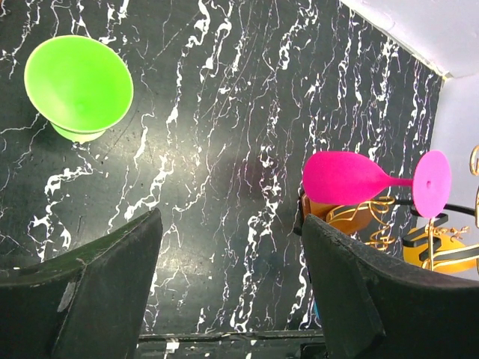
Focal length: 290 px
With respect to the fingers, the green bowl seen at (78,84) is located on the left.
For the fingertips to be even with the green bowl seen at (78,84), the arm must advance 8 inches.
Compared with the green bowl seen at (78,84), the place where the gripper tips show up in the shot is lower.
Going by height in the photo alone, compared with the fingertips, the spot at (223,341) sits lower.
